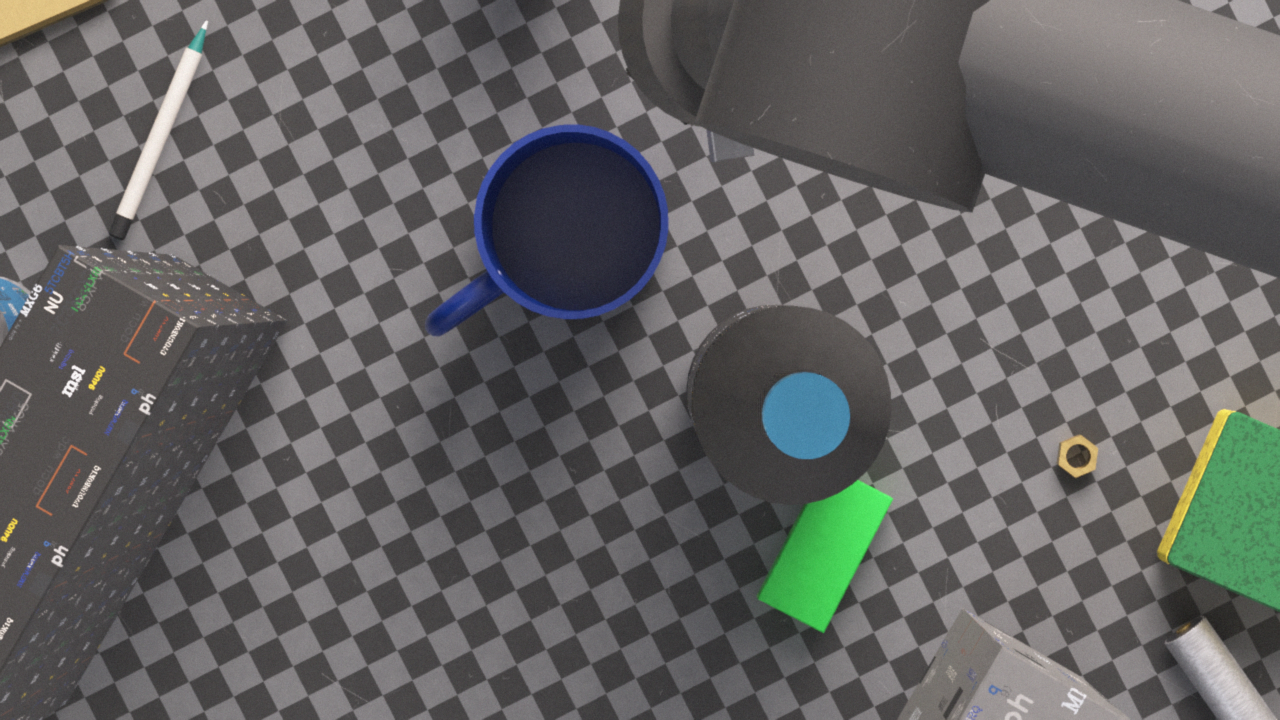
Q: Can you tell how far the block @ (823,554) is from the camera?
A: 1.5 metres
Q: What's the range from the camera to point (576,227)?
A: 1.5 metres
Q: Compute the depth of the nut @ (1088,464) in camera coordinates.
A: 1.5 metres
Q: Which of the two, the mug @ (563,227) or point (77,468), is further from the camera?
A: the mug @ (563,227)
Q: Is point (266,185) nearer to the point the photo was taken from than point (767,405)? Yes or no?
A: no
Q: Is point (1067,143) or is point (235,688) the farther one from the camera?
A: point (235,688)
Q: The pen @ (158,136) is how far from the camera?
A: 1.5 metres
